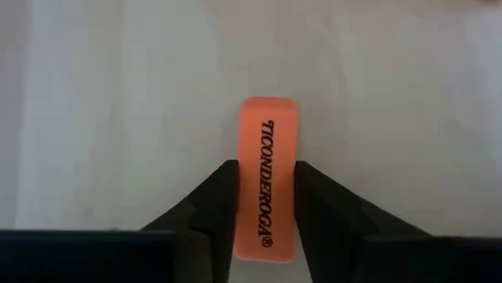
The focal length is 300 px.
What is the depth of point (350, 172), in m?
0.109
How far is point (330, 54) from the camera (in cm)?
12.0
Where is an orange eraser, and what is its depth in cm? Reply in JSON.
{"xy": [268, 126], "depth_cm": 10.3}
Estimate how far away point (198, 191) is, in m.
0.078
